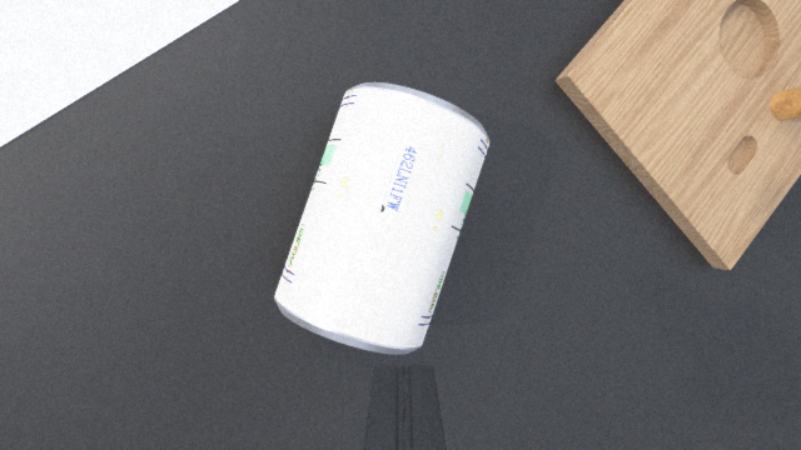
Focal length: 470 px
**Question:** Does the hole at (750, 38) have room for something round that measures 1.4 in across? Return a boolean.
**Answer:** True

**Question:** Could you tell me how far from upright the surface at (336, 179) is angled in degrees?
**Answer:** 34

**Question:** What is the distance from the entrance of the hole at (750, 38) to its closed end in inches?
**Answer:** 0.4

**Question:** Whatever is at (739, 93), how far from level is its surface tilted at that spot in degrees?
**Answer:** 0

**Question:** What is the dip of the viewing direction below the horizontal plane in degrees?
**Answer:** 74

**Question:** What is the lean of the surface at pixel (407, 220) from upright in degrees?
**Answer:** 89

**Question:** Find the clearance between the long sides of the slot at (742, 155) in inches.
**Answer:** 0.7

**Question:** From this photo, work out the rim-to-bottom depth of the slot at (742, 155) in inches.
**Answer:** 0.3

